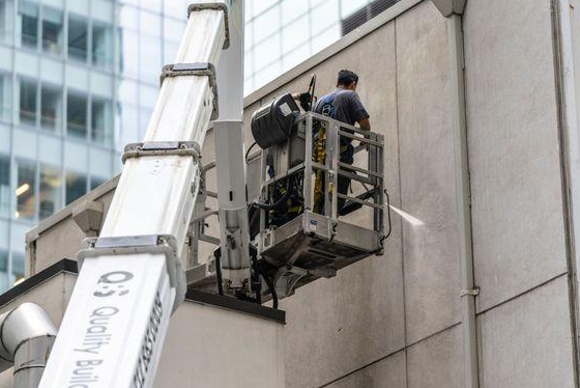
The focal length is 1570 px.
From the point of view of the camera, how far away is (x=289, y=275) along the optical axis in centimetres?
1677

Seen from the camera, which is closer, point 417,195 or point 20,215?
point 417,195

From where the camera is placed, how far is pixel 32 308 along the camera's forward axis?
1392 centimetres

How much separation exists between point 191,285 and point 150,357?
780cm

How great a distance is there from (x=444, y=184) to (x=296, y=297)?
3.03 meters

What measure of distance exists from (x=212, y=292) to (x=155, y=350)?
7.74 metres

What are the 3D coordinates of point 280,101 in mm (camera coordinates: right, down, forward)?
(-103, -966, 16344)

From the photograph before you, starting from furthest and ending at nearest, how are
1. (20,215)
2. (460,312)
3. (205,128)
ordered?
(20,215) > (460,312) > (205,128)

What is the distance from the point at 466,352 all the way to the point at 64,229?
1004 centimetres

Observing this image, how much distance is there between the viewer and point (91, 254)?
9953 millimetres

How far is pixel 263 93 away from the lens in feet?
66.6

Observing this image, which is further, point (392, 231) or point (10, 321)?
point (392, 231)

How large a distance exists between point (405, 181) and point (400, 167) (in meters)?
0.19

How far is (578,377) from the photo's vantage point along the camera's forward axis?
45.5ft

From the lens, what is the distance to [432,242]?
16.5 m

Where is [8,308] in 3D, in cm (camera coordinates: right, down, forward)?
(-270, 110, 1503)

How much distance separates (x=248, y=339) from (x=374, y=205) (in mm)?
2174

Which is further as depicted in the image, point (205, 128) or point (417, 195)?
point (417, 195)

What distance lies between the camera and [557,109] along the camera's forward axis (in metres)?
14.8

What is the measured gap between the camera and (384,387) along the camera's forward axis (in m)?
16.6

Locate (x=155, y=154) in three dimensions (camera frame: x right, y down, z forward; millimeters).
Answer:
(-941, -280, 11000)

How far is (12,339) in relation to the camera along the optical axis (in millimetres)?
13804

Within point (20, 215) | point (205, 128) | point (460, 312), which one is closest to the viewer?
point (205, 128)
